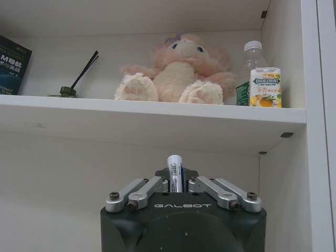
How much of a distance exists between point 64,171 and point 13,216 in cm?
17.0

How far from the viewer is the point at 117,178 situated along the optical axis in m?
0.47

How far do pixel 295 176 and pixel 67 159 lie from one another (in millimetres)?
474

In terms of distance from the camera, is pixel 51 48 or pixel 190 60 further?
pixel 51 48

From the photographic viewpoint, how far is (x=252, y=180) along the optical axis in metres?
0.41

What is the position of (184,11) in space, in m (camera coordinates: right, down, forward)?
(0.045, -0.271, 0.475)

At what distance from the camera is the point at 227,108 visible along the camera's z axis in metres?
0.23

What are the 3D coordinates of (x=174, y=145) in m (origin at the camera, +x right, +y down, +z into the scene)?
(0.019, 0.037, 0.439)

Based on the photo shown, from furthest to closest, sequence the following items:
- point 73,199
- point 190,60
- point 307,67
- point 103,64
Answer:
point 103,64, point 73,199, point 190,60, point 307,67

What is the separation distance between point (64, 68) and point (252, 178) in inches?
22.25

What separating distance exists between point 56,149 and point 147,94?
34.5 centimetres

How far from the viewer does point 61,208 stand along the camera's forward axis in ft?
1.56

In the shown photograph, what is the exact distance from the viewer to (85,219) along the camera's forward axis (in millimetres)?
456

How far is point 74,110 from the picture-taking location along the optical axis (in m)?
0.28

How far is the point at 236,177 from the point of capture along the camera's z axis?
41.9 cm

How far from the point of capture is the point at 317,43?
23.4 cm

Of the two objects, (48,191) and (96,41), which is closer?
(48,191)

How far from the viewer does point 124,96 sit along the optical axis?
30.1cm

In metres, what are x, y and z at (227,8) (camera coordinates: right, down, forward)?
(0.137, -0.264, 0.450)

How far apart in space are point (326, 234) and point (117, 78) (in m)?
0.50

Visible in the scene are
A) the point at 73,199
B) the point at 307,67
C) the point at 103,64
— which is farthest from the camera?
the point at 103,64

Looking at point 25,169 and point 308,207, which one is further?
point 25,169

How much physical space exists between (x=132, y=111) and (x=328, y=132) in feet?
0.71
